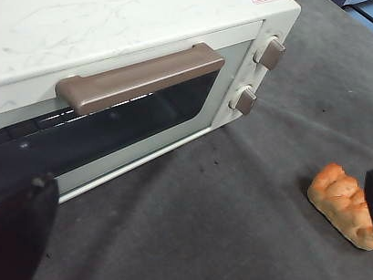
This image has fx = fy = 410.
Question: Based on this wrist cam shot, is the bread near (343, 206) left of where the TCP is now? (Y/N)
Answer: N

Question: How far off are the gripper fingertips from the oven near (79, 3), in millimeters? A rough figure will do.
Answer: 229

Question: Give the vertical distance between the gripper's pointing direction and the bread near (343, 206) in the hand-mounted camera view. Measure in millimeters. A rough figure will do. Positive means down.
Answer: 228

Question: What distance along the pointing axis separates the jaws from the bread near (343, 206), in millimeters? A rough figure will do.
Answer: 296

